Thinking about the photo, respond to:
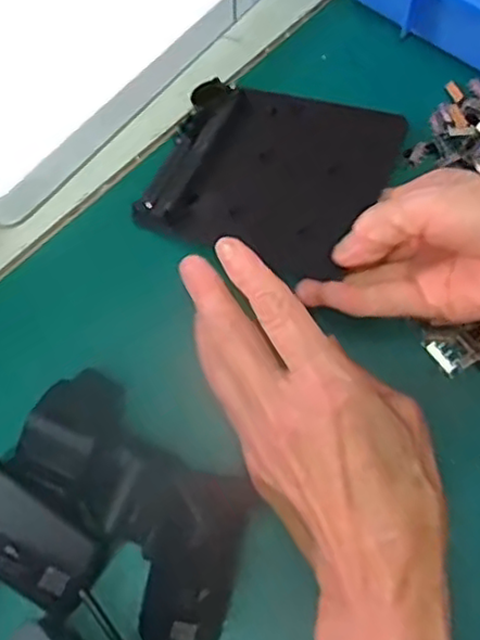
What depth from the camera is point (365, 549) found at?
28.9 centimetres

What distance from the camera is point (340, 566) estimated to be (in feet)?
0.968

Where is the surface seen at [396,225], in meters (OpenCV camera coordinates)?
(0.071, -0.045, 0.307)

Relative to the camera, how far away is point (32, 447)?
338mm

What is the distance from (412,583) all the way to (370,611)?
0.061 feet

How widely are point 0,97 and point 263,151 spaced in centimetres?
16.8

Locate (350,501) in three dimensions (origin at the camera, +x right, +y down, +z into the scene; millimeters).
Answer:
(43, 65, 291)

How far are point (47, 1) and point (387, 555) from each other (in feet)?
1.353

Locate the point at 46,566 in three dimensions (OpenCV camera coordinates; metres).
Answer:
(-0.078, 0.093, 0.312)

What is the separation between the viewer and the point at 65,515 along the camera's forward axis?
1.056ft

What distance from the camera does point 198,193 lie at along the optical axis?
0.380 meters

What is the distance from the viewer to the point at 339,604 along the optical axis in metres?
0.297

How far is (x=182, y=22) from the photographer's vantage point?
40.8 centimetres

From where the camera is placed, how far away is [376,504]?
0.949 feet

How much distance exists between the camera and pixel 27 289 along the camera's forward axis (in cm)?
40.0
